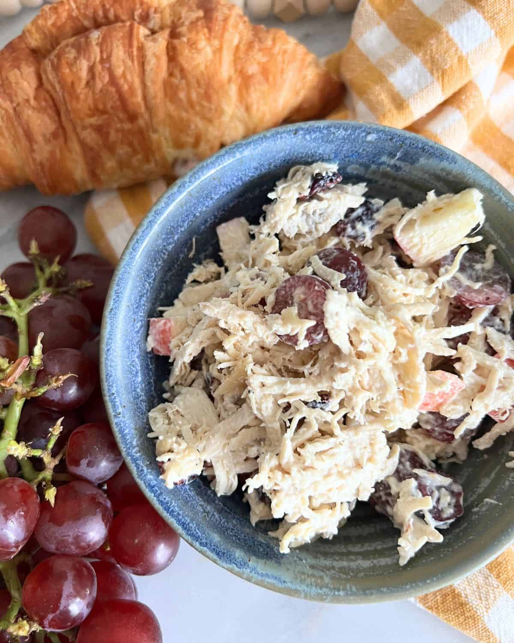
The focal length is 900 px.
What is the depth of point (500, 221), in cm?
27.1
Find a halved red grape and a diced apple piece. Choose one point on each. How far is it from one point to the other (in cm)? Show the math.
Halved red grape: at (425, 487), depth ≈ 26.2 cm
Diced apple piece: at (439, 225), depth ≈ 26.8 cm
Offset in the image plane ≈ 7.7 cm
Depth offset = 26.8 − 26.2 = 0.6 cm
Straight-line distance = √(offset in the image plane² + depth offset²) = √(7.7² + 0.6²) = 7.7 cm
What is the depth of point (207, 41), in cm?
30.6
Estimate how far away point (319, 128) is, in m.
0.272
